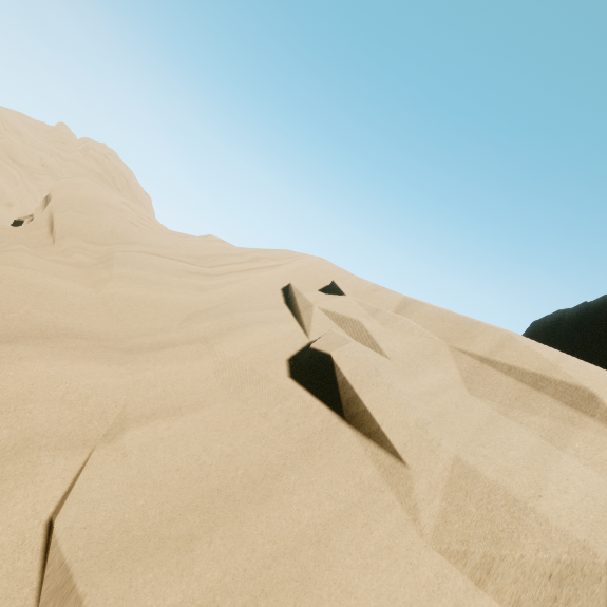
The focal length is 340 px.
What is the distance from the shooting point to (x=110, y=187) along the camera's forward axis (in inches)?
1957

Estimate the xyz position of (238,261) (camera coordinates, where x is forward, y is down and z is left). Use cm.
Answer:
(624, -76, 120)

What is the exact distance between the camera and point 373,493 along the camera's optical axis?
201 centimetres

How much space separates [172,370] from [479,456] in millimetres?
2445

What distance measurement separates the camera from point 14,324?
9.44 feet

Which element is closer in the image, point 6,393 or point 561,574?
point 561,574

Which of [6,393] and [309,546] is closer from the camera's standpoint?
[309,546]

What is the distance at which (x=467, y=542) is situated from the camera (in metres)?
1.70

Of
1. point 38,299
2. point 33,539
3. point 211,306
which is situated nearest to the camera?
point 33,539

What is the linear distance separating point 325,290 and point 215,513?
3269 mm

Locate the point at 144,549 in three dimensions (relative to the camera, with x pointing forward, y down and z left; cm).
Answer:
(170, 126, 82)

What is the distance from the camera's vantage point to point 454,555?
1.69 m

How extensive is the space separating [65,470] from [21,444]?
0.34 metres

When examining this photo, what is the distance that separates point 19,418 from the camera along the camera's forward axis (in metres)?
2.27

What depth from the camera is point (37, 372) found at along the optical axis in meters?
2.57

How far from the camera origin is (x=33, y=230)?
581cm

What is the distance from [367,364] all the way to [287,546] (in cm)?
127

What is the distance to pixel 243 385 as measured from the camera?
114 inches

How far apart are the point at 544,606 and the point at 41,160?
53.4 meters

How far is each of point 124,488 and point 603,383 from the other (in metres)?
3.15

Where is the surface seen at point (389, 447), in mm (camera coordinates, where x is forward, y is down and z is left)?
(2151, 931, -553)

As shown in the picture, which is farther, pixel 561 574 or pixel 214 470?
pixel 214 470

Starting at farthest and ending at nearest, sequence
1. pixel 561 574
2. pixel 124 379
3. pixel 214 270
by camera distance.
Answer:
1. pixel 214 270
2. pixel 124 379
3. pixel 561 574
